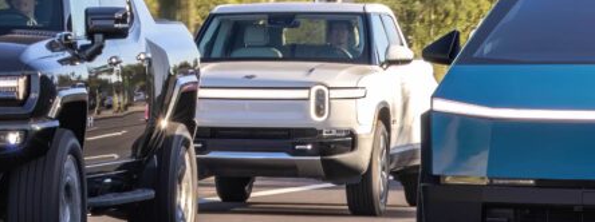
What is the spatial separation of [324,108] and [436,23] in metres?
37.3

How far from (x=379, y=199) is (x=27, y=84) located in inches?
291

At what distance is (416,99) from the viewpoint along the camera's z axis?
2053 centimetres

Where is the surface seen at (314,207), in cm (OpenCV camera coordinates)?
(15, 87, 1990)

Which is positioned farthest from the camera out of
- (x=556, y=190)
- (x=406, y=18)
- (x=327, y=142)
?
(x=406, y=18)

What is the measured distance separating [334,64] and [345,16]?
1.97 ft

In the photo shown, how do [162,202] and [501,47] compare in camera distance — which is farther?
[162,202]

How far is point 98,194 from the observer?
43.7 feet

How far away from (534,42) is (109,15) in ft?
8.97

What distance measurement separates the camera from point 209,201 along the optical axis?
20.6 metres

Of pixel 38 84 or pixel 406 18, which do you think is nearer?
pixel 38 84

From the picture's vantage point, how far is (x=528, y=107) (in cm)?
1048

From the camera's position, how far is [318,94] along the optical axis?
60.0ft

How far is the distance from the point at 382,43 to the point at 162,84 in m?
5.66

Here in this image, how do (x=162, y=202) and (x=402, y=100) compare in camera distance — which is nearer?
(x=162, y=202)

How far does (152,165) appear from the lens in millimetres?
13979

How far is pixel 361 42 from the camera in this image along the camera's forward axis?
1937cm

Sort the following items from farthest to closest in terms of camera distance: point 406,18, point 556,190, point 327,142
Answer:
point 406,18, point 327,142, point 556,190

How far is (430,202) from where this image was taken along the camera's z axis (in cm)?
1063

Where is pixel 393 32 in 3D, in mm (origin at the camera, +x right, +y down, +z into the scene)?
(874, -715, 20240)

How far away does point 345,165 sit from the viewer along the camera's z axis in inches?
721

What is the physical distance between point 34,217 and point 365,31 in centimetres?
788

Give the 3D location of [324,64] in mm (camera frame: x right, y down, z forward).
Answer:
(235, -395, 18984)
